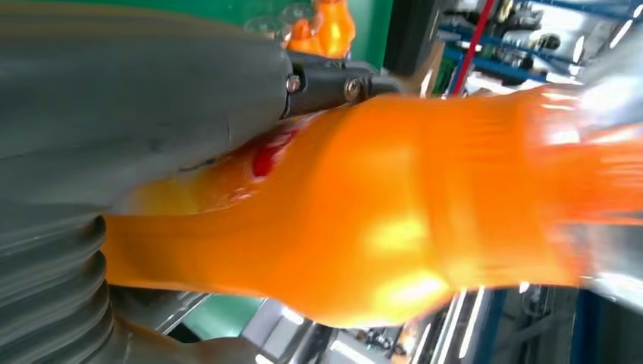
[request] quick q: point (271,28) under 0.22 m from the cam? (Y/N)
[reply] N
